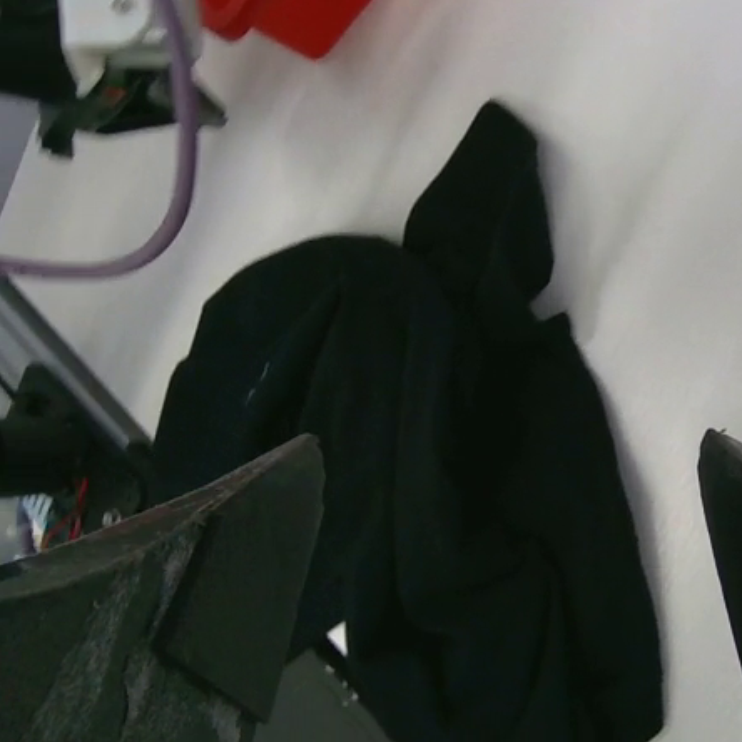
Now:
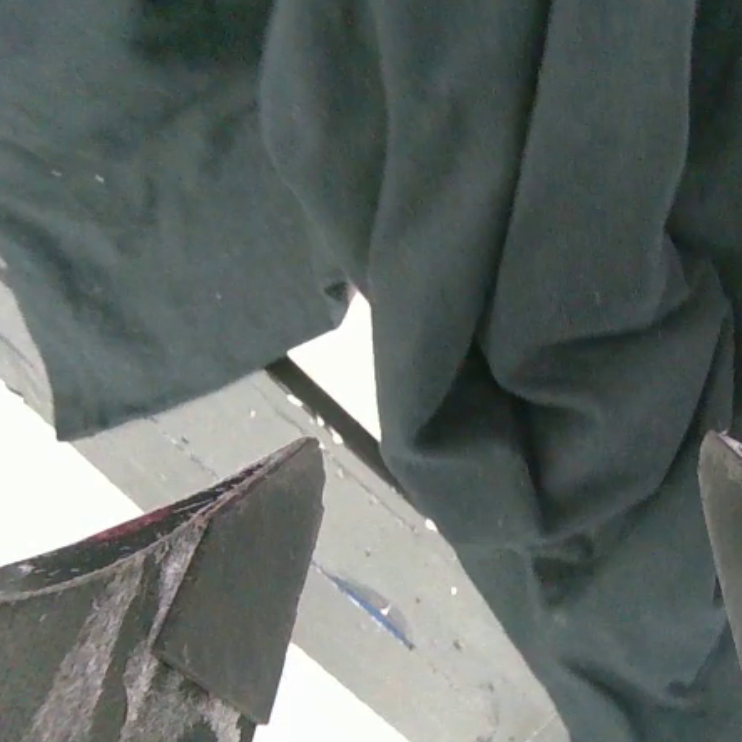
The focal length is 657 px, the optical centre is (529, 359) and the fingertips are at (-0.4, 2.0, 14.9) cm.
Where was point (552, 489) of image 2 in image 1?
[447, 694]
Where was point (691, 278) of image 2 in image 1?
[517, 550]
